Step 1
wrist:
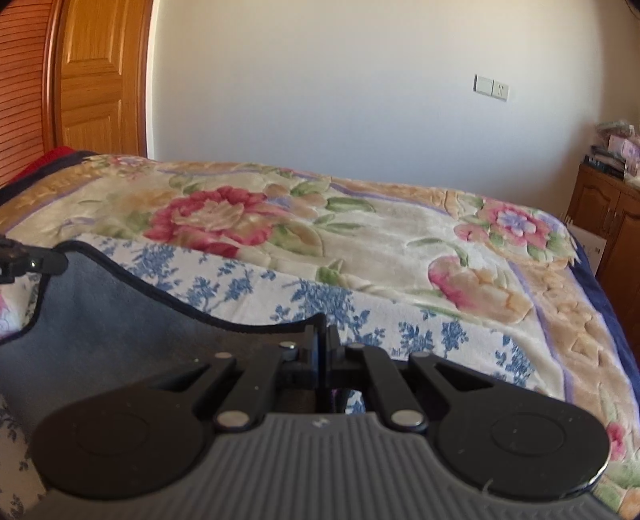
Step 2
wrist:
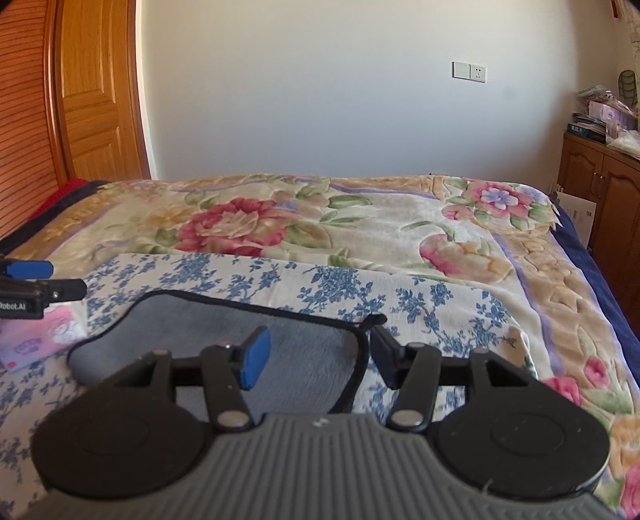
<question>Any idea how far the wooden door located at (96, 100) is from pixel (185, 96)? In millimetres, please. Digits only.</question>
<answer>554</answer>
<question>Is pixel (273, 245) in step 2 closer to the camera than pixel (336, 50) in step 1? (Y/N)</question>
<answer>Y</answer>
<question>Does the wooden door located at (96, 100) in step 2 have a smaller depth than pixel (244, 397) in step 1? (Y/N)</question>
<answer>N</answer>
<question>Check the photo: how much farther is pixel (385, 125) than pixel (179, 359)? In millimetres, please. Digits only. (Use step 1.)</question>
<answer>1065</answer>
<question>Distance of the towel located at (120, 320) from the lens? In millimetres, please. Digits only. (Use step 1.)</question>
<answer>187</answer>
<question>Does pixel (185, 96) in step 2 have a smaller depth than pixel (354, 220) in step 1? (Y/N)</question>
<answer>N</answer>
